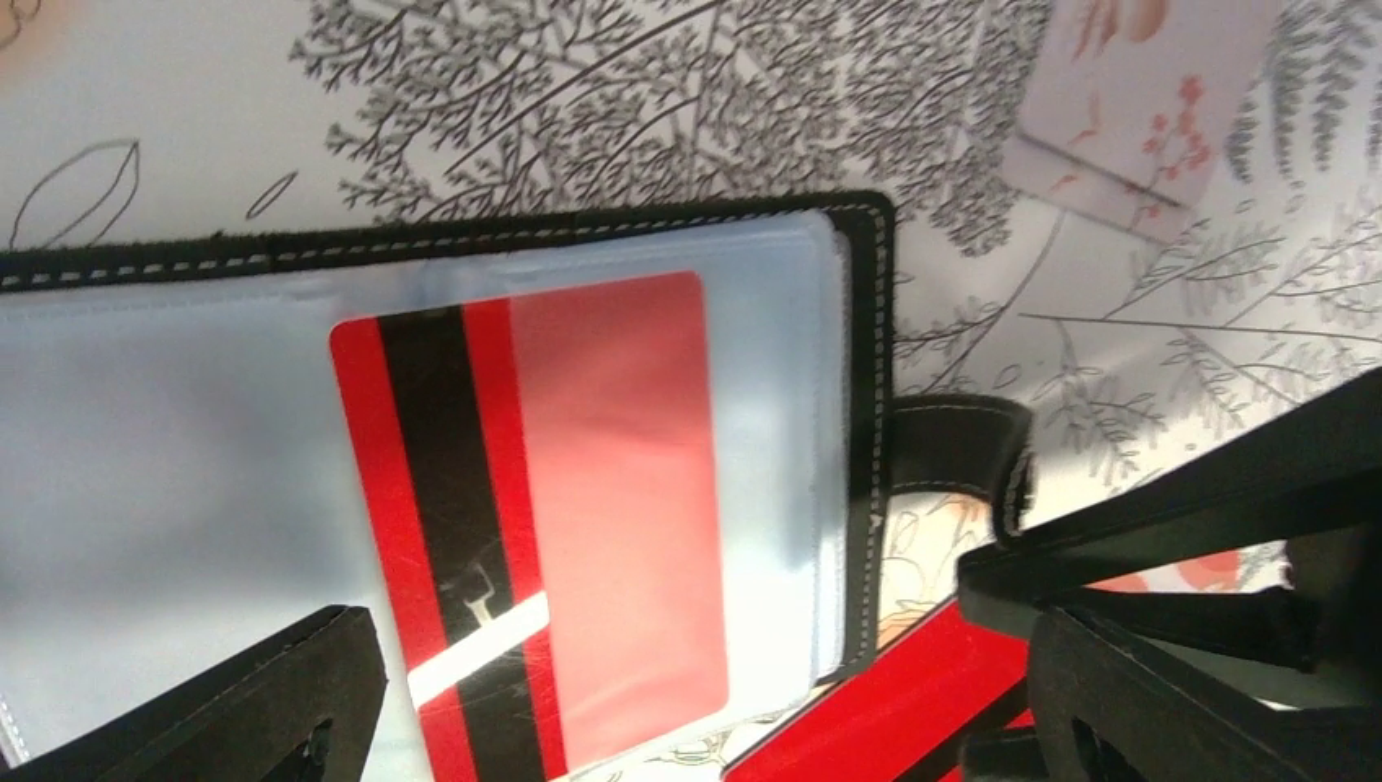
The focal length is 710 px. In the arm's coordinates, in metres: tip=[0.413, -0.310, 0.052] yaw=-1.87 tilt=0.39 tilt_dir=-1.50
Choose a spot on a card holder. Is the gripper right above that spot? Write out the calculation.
Card holder: at (199, 297)
Spot straight below the gripper: (652, 553)
Gap right in the image ≈ -0.059 m
Gap up in the image ≈ 0.047 m
Image right, in the arm's axes = (cos(yaw), sin(yaw)) = (cos(-1.87), sin(-1.87)) = (-0.295, -0.956)
Image up, in the arm's axes = (-sin(yaw), cos(yaw)) = (0.956, -0.295)
Move = gap right · image right + gap up · image up = -0.059 · (-0.295, -0.956) + 0.047 · (0.956, -0.295) = (0.062, 0.043) m
New position = tip + move = (0.413, -0.310) + (0.062, 0.043) = (0.475, -0.267) m
Distance to move = √(0.062² + 0.043²) = 0.075 m
Lined up (within 0.02 m)? 0.075 ≥ 0.02, so no
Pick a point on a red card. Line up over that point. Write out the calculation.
Red card: at (525, 399)
Spot straight below the gripper: (652, 553)
Gap right in the image ≈ -0.018 m
Gap up in the image ≈ 0.030 m
Image right, in the arm's axes = (cos(yaw), sin(yaw)) = (cos(-1.87), sin(-1.87)) = (-0.295, -0.956)
Image up, in the arm's axes = (-sin(yaw), cos(yaw)) = (0.956, -0.295)
Move = gap right · image right + gap up · image up = -0.018 · (-0.295, -0.956) + 0.030 · (0.956, -0.295) = (0.034, 0.008) m
New position = tip + move = (0.413, -0.310) + (0.034, 0.008) = (0.447, -0.302) m
Distance to move = √(0.034² + 0.008²) = 0.035 m
Already lined up (within 0.02 m)? 0.035 ≥ 0.02, so no
